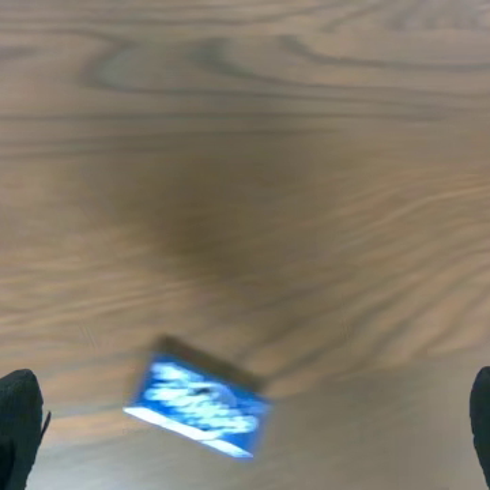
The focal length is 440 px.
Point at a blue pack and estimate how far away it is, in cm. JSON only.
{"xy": [188, 402], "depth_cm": 26.5}
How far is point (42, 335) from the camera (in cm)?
28.0
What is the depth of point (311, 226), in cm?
34.2
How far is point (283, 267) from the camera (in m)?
0.327
